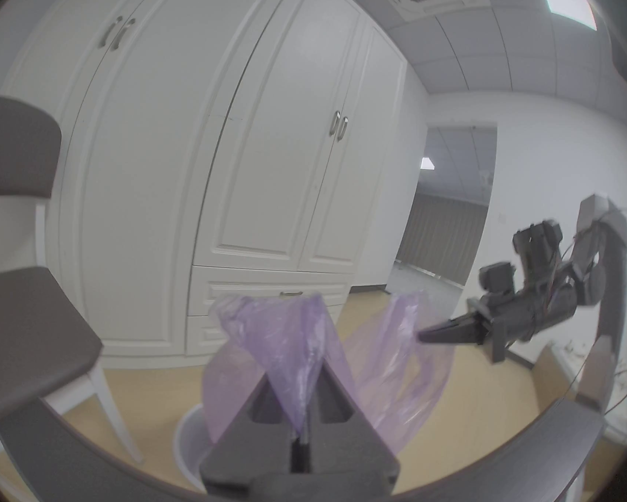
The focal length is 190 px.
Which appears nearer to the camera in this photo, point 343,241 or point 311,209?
point 311,209

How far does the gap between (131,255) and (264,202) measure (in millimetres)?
430

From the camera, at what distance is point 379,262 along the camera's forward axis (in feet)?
7.591

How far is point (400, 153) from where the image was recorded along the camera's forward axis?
6.413 ft

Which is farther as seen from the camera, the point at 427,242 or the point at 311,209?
the point at 427,242

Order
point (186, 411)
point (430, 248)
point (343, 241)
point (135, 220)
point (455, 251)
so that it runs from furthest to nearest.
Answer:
point (430, 248) → point (455, 251) → point (343, 241) → point (186, 411) → point (135, 220)

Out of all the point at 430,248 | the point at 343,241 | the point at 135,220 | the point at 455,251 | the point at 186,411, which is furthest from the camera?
the point at 430,248

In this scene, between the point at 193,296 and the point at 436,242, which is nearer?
the point at 193,296

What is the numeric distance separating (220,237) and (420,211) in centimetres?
739.6

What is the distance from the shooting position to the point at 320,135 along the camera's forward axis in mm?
642

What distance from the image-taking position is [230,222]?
1.789ft

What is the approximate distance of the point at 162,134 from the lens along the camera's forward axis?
13.80 inches

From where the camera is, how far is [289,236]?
699mm

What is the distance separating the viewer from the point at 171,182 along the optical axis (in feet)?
1.330

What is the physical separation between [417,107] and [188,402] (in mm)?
3302

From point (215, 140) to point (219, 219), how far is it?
227mm

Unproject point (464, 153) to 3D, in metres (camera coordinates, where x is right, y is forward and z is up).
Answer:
(3.131, 3.080, 1.977)

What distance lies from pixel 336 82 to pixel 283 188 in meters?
0.492

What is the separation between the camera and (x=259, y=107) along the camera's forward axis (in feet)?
1.576

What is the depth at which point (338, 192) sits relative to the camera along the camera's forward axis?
78.3 centimetres

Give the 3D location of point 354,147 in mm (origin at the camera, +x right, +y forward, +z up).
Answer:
(179, 759, 444)

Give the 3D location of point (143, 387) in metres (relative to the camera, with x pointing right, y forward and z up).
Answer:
(-0.571, 0.412, -0.470)

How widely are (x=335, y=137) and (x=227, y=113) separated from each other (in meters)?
0.415
